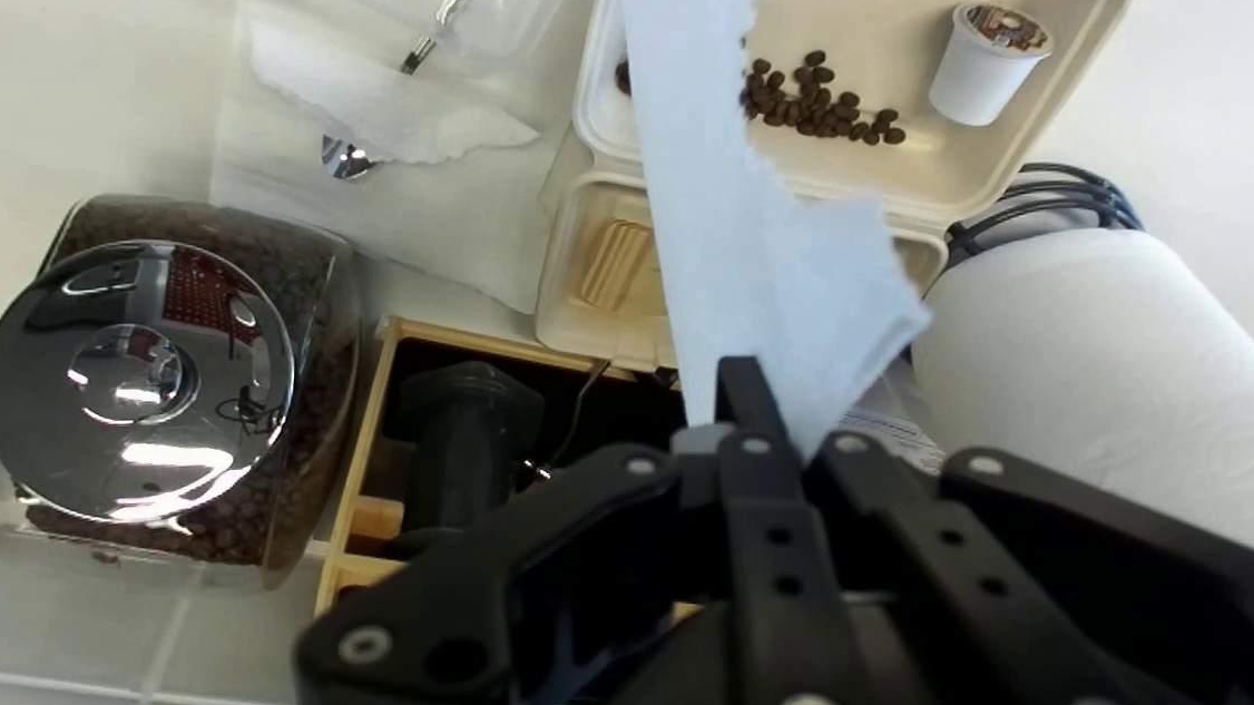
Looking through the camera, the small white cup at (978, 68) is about 404 millimeters away.
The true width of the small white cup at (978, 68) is 41 millimeters.
